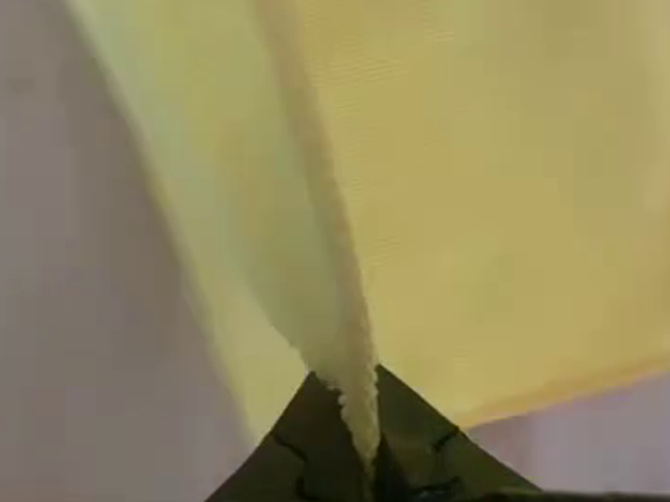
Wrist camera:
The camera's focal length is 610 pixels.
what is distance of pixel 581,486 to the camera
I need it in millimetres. The depth is 229 mm.
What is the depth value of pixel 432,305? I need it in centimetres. 21.3 cm or so.
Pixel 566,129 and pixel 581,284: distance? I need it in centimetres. Roughly 5.4 cm.
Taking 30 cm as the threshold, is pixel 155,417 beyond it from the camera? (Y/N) N
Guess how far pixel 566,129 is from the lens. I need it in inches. I'd estimate 8.6 in.
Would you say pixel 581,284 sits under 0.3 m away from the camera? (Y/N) Y
